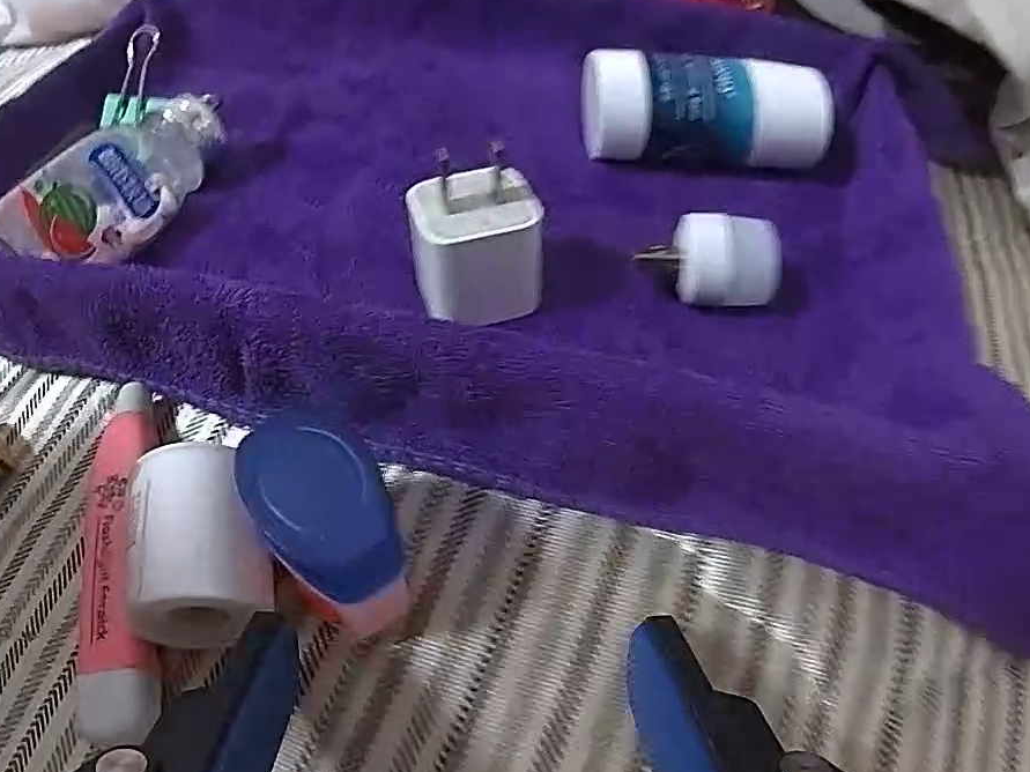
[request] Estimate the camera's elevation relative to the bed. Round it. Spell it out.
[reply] thirteen centimetres
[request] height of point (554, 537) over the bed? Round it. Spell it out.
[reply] zero centimetres
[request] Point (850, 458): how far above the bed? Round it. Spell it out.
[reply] three centimetres
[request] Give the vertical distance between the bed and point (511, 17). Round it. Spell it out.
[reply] two centimetres
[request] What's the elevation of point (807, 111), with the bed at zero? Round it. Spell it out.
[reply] three centimetres
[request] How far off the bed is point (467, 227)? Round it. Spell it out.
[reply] three centimetres
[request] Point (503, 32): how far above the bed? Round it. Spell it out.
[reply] two centimetres
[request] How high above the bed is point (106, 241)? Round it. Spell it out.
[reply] two centimetres
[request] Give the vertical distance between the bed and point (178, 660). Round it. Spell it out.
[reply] zero centimetres
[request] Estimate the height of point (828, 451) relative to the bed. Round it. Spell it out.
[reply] four centimetres
